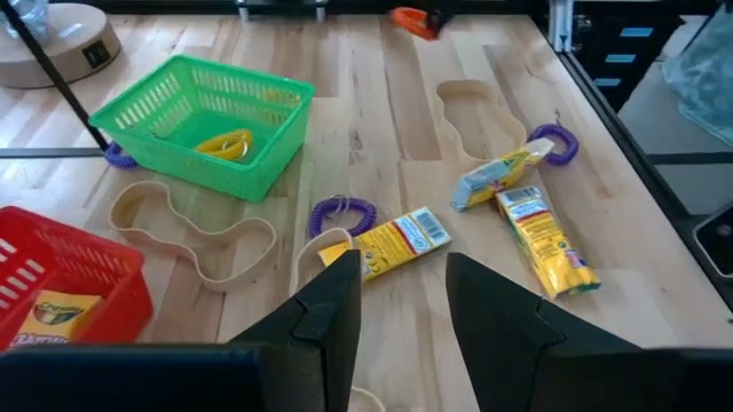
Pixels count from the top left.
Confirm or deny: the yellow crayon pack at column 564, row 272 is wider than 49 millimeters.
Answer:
no
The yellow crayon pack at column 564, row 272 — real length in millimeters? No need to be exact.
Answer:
93 millimeters
